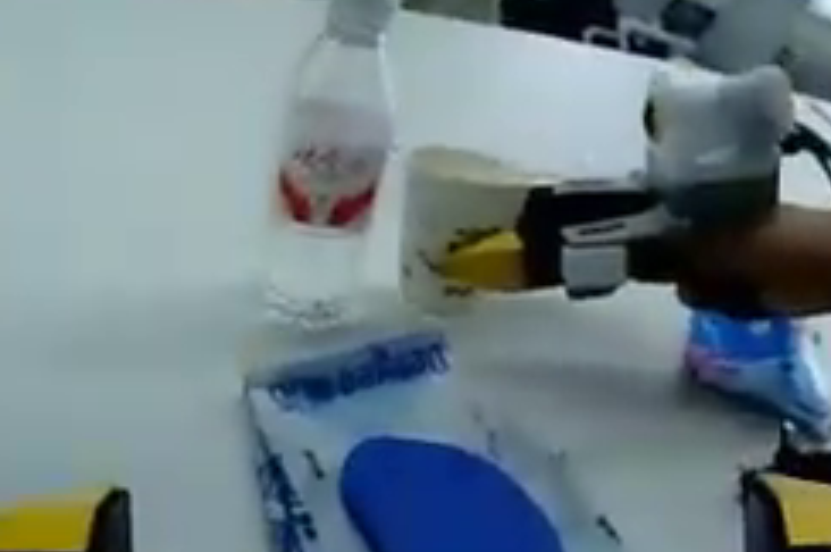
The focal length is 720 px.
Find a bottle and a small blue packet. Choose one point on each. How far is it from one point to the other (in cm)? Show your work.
Bottle: pixel (338, 131), depth ≈ 32.5 cm
Small blue packet: pixel (764, 362), depth ≈ 38.6 cm
Difference in the image plane ≈ 27.4 cm
Depth difference = 38.6 - 32.5 = 6.1 cm
Distance = √(difference in the image plane² + depth difference²) = √(27.4² + 6.1²) = 28.1 cm
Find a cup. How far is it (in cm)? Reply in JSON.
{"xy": [461, 192], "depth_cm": 37.3}
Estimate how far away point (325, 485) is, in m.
0.270
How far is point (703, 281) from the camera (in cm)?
35.3
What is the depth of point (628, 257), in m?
0.345
